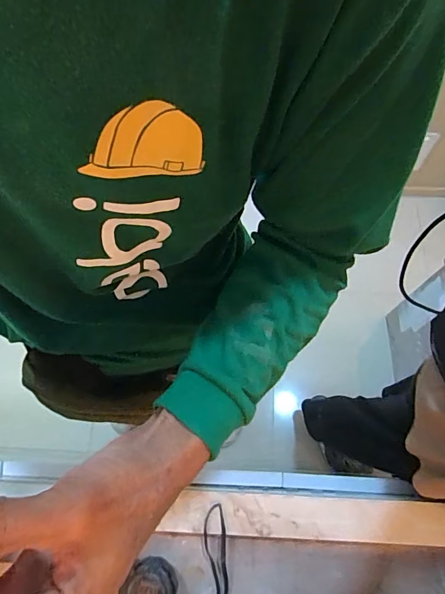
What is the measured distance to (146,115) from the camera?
0.18 meters

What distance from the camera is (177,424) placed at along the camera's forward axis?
270 mm

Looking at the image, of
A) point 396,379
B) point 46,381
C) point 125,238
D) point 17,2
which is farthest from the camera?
point 396,379

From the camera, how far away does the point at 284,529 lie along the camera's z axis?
512 millimetres

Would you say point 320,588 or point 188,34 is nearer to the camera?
point 188,34

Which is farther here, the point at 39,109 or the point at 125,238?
the point at 125,238

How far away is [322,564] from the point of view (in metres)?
0.51

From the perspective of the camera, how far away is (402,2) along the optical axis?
14.9cm

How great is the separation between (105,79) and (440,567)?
62.7cm

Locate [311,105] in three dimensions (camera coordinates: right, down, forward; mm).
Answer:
(44, -96, 193)

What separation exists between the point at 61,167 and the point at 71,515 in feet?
0.55

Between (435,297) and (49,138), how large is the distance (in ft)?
3.74

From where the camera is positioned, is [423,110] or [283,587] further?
[283,587]

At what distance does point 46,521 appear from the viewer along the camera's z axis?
18.9cm

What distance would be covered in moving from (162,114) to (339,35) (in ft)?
0.27

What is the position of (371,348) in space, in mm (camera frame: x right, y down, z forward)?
(677, 230, 1801)

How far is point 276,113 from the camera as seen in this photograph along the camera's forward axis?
7.78 inches

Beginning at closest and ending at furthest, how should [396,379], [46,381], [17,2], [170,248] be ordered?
[17,2] → [170,248] → [46,381] → [396,379]

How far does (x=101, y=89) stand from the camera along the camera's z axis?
0.17 metres

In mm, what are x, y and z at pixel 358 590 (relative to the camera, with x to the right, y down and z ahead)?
(167, 355, 495)

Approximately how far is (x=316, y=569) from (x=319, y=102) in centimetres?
53.8

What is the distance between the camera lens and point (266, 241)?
34.1 centimetres

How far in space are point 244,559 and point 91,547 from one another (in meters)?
0.39
